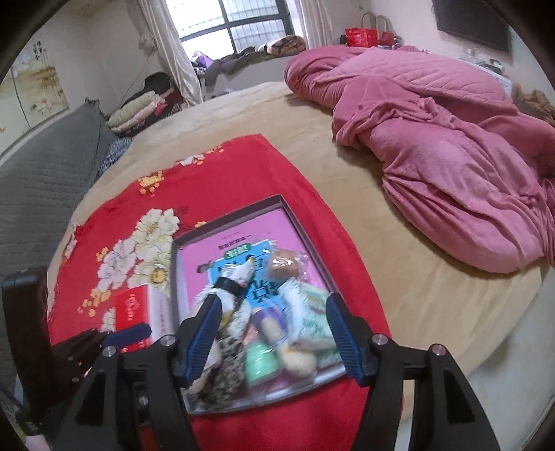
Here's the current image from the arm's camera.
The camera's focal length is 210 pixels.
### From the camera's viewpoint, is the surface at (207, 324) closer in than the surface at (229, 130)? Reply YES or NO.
YES

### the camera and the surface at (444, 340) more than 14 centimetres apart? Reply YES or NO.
YES

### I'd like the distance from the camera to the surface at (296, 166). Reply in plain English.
The surface at (296, 166) sits about 49.6 centimetres away.

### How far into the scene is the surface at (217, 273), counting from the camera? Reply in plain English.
Roughly 33.7 centimetres.

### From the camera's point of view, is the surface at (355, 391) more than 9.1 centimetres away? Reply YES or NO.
YES

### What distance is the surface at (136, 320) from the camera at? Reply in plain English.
I'd estimate 21.8 centimetres.

